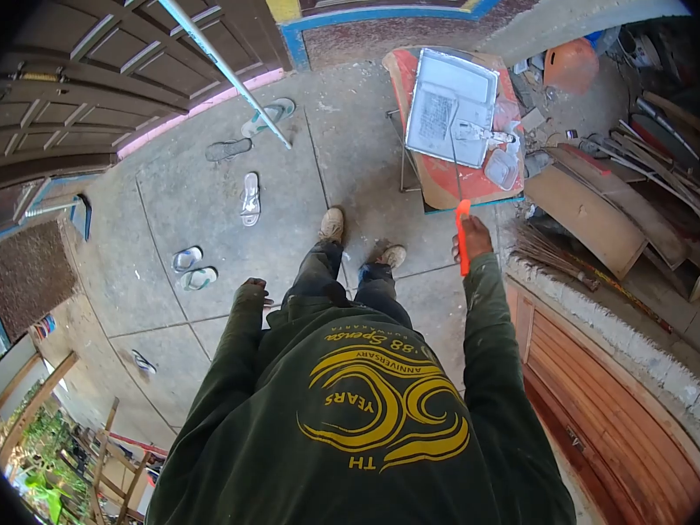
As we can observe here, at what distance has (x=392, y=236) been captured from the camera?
1.26m

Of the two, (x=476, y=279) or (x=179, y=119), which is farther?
(x=179, y=119)

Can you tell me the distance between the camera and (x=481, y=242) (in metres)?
0.45

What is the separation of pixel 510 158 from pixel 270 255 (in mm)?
1108

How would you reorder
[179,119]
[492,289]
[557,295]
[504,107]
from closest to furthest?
[492,289] < [504,107] < [557,295] < [179,119]

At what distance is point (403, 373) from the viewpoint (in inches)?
12.14

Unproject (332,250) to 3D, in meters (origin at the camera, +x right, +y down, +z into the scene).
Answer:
(-0.071, -0.048, 1.108)

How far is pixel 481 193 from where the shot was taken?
80.6 centimetres

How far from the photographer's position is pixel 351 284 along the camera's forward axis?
1328mm

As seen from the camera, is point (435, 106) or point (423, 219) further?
point (423, 219)

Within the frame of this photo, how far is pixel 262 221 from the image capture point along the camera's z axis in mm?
1233

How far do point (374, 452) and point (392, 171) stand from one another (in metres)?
1.14

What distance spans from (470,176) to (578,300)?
2.137 feet

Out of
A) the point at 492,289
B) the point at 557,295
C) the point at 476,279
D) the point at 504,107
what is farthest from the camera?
the point at 557,295

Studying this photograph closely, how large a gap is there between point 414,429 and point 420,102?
2.703 ft

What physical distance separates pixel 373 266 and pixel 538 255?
31.76 inches

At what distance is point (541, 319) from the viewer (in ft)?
3.73

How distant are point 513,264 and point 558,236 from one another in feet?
0.98

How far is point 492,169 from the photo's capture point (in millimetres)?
762

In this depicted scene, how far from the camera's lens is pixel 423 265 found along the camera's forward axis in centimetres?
132.0

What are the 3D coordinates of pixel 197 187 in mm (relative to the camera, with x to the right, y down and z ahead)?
(-756, -368, 1146)

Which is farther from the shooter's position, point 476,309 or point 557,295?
point 557,295

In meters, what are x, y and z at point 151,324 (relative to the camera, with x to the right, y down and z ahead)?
(-1.253, 0.382, 1.329)
